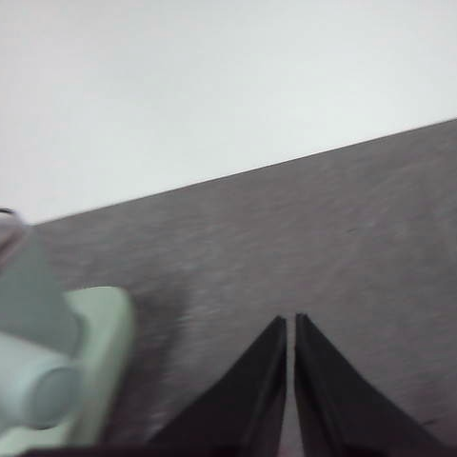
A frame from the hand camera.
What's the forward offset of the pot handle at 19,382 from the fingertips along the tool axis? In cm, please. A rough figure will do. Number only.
4
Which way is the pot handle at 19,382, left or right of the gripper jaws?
left
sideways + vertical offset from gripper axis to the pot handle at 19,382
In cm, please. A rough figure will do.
left 11, then down 5
